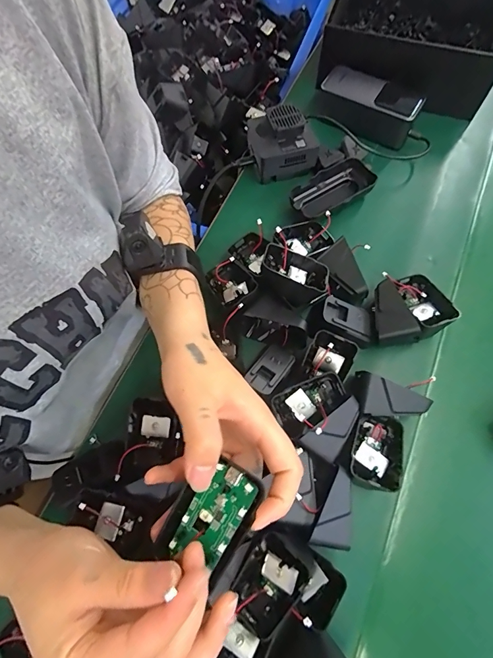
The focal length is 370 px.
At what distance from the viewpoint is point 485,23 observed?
540 mm

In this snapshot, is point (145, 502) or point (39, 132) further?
point (145, 502)

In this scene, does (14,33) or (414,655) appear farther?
(414,655)

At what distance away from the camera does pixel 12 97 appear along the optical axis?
180 millimetres

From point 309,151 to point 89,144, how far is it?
0.310m

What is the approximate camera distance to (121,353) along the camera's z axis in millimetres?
404

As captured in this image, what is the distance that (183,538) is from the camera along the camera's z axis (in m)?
0.215

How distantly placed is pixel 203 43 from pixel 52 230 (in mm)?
546

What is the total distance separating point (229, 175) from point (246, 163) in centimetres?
7.8

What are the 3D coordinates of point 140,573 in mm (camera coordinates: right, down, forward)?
(-53, 122, 184)

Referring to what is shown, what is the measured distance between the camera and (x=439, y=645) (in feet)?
1.830

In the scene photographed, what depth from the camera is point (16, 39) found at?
6.98 inches

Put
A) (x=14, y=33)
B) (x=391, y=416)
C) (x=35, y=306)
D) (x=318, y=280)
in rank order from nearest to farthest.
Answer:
(x=14, y=33)
(x=35, y=306)
(x=391, y=416)
(x=318, y=280)

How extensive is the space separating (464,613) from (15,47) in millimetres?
826

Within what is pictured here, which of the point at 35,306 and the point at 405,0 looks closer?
the point at 35,306

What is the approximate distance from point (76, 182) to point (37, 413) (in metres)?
0.174

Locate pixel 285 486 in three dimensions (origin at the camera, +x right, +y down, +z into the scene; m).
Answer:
(0.023, 0.094, 0.221)

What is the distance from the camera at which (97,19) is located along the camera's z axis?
0.219 metres

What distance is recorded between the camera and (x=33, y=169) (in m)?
0.195

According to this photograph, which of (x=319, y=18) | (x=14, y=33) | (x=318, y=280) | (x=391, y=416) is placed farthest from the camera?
(x=319, y=18)

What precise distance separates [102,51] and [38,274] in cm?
14.5

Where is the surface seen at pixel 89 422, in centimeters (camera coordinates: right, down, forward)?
(-16.3, 9.7, 38.3)

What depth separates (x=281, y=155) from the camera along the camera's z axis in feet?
1.488
